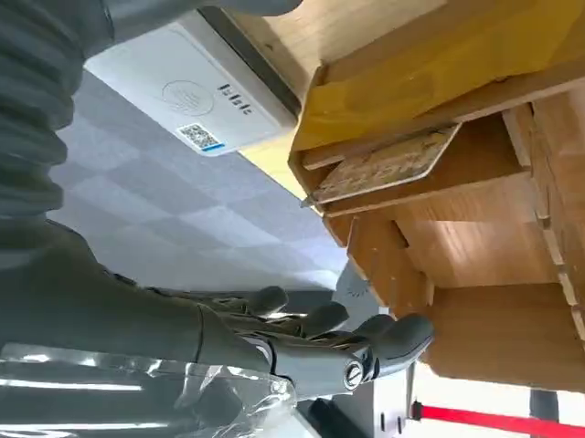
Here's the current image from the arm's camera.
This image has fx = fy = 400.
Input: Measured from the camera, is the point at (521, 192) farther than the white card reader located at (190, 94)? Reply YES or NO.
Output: NO.
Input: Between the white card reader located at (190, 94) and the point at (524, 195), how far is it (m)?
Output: In the real scene, the point at (524, 195) and the white card reader located at (190, 94) are separated by 0.182 m, point to point.
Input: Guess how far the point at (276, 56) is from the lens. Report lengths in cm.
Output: The distance between the lens and the point at (276, 56) is 22.7 cm.
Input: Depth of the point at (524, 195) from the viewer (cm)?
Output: The camera is separated from the point at (524, 195) by 16.6 cm.
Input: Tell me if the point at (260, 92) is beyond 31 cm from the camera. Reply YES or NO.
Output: NO.
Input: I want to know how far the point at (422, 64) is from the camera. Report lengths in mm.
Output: The point at (422, 64) is at a depth of 165 mm.
